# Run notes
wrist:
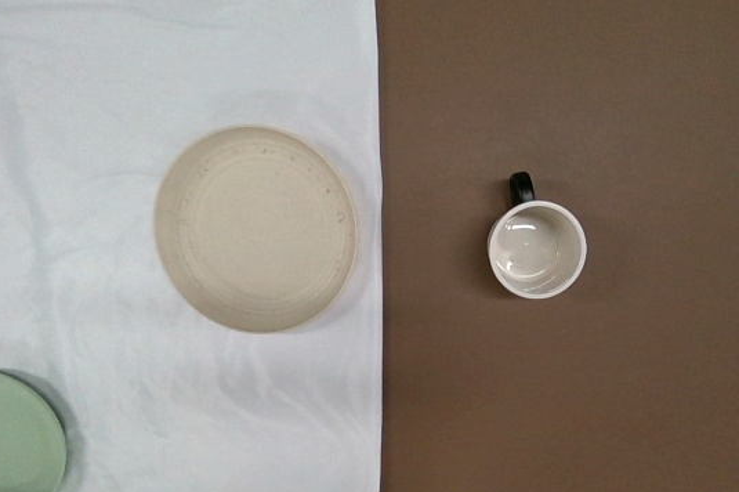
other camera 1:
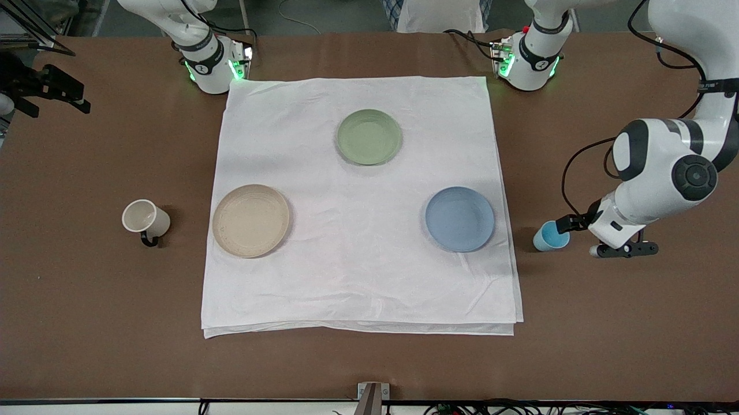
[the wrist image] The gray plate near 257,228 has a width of 22.4 cm.
